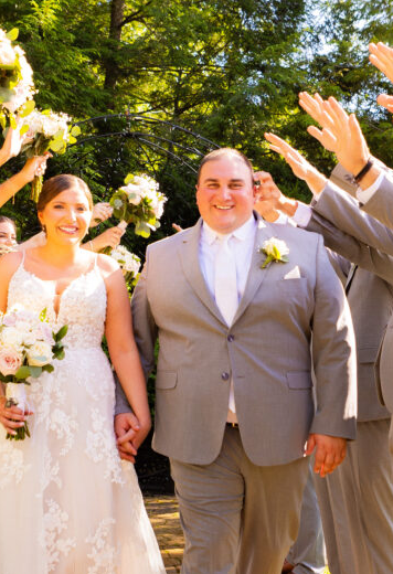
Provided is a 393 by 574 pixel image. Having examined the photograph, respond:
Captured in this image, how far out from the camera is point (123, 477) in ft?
13.2

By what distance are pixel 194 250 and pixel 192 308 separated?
1.03 feet

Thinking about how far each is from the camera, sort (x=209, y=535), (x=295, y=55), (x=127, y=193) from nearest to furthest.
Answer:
(x=209, y=535) → (x=127, y=193) → (x=295, y=55)

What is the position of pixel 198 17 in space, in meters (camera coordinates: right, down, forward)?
(0.02, -4.50, 13.44)

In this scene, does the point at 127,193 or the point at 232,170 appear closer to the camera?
the point at 232,170

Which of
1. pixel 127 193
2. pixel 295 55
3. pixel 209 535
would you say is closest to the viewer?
pixel 209 535

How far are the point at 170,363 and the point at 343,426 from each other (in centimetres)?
87

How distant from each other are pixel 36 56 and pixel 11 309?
8033mm

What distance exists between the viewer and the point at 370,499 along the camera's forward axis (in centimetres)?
446

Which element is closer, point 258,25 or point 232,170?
point 232,170

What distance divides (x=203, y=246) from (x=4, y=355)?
114 centimetres

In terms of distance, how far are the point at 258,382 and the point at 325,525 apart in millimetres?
2129

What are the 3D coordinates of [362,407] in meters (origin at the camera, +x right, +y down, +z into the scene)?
(0.91, 0.66, 4.52)

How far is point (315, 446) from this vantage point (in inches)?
151

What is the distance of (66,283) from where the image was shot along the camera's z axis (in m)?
4.23

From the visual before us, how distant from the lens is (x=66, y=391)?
398 centimetres

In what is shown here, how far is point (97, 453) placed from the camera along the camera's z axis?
12.9 ft

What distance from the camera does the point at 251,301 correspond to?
3.89 meters

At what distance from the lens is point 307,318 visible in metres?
3.99

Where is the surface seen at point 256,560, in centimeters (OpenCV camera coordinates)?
(29, 133, 400)

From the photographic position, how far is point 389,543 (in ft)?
14.3

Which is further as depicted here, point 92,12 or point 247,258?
point 92,12

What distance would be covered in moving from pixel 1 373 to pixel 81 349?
49 centimetres
